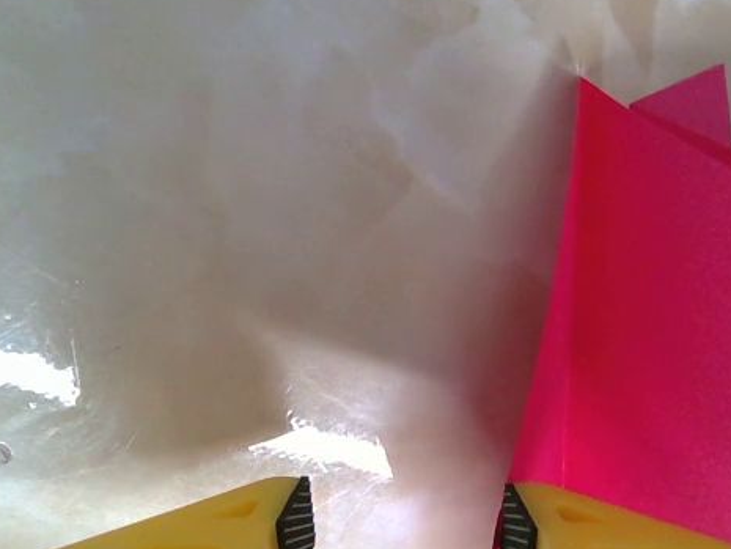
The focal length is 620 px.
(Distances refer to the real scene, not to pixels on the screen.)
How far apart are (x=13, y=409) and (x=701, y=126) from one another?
0.121 metres

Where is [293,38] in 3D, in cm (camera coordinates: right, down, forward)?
(-1.0, -3.3, 8.7)

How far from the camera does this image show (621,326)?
0.107 m

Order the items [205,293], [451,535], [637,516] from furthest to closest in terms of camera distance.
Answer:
1. [451,535]
2. [205,293]
3. [637,516]

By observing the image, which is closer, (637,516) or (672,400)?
(637,516)

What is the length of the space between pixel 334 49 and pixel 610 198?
0.051m

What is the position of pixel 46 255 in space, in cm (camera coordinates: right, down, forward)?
(-4.4, -0.3, 8.8)

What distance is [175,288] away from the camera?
0.094 meters

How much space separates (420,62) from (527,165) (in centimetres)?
2.5

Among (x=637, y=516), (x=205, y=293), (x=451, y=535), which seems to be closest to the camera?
(x=637, y=516)

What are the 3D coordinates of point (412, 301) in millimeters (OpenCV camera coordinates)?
(8, 5, 104)

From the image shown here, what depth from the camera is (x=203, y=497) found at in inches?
4.19

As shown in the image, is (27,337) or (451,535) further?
(451,535)

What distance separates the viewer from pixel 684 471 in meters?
0.107

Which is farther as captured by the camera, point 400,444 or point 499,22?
point 400,444

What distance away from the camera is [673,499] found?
109mm

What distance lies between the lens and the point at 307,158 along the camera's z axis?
3.63 inches

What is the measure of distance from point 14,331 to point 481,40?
8.0 cm

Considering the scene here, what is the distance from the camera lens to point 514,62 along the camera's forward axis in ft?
0.311

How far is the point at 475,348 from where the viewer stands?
110 millimetres

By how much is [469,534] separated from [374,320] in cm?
5.3

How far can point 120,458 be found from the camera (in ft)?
0.331

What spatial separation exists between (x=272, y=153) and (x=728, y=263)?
0.073 m
